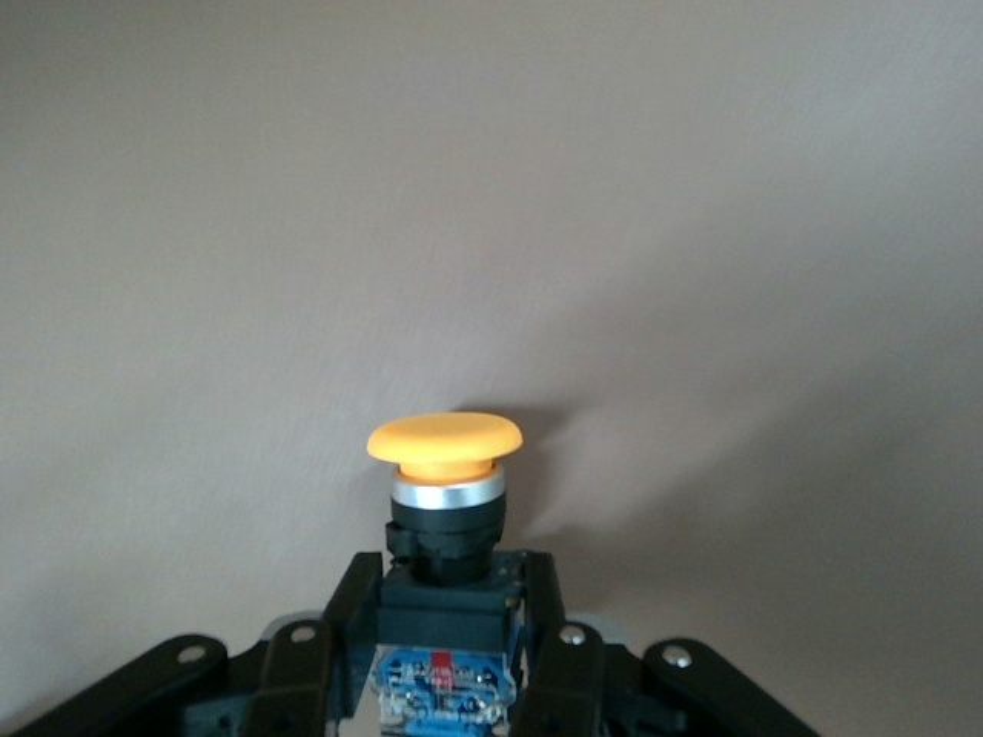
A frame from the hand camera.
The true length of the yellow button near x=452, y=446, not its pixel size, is 3.7 cm.
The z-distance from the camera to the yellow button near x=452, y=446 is 13.9 cm.
